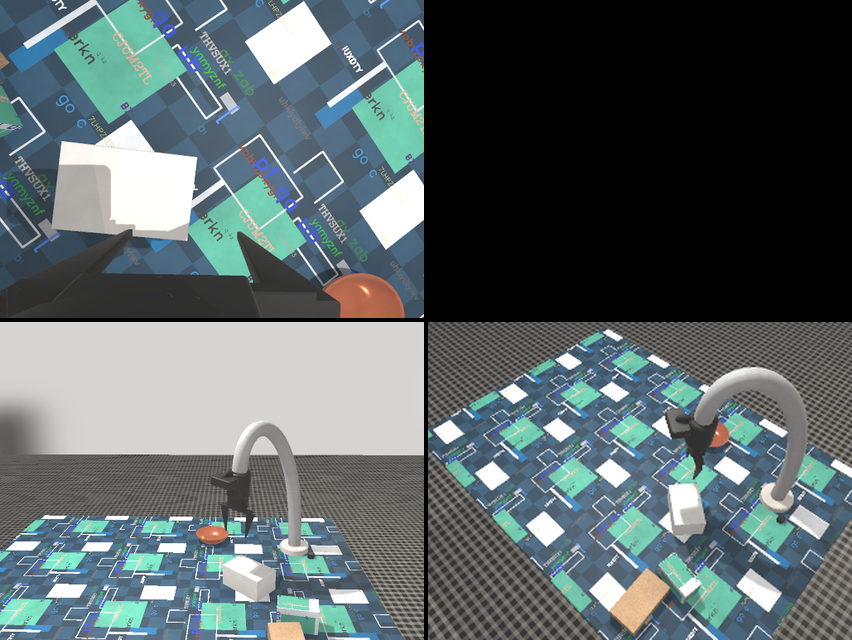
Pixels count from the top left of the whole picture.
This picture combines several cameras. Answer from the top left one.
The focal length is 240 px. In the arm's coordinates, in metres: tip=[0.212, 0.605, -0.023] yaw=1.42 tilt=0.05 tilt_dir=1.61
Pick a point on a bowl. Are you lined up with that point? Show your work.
Bowl: pixel (365, 297)
Going straight down, the gripper lands at: (187, 208)
Error right in the image ≈ 0.226 m
Error up in the image ≈ -0.121 m
Image right, in the arm's axes = (cos(yaw), sin(yaw)) = (cos(1.42), sin(1.42)) = (0.150, 0.989)
Image up, in the arm's axes = (-sin(yaw), cos(yaw)) = (-0.989, 0.150)
Move = error right · image right + error up · image up = 0.226 · (0.150, 0.989) + (-0.121) · (-0.989, 0.150) = (0.154, 0.205) m
Goal = tip + move = (0.212, 0.605) + (0.154, 0.205) = (0.366, 0.810) m
Distance to move = √(0.154² + 0.205²) = 0.256 m
Lined up (within 0.02 m)? 0.256 ≥ 0.02, so no
